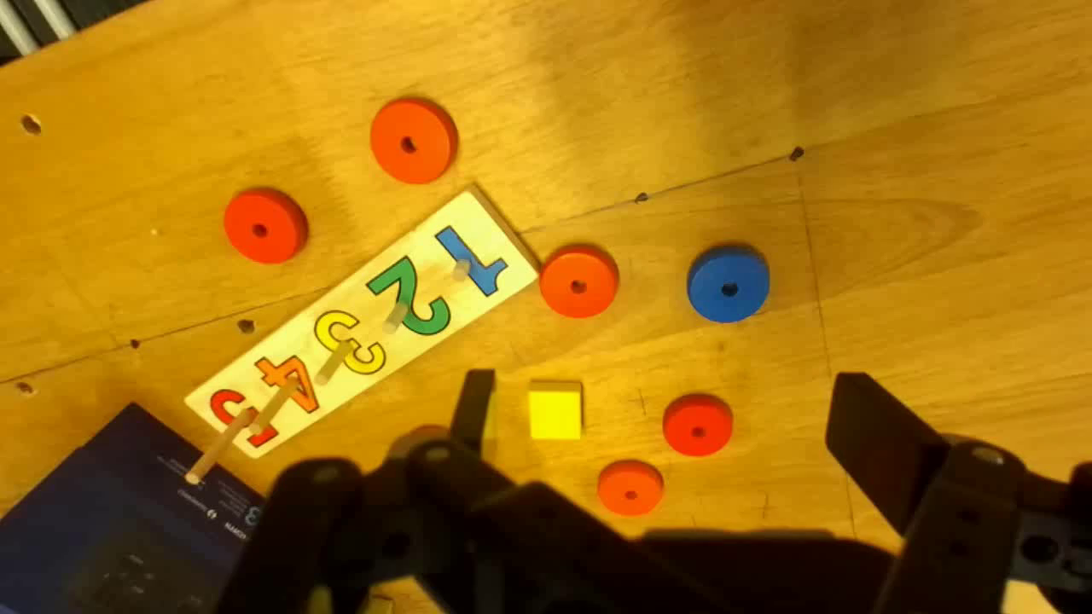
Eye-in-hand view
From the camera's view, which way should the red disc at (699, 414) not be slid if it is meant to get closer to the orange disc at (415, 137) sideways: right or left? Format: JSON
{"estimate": "right"}

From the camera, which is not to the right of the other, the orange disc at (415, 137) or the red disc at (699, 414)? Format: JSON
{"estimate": "the orange disc"}

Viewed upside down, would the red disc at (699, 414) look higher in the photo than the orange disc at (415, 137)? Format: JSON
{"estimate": "yes"}

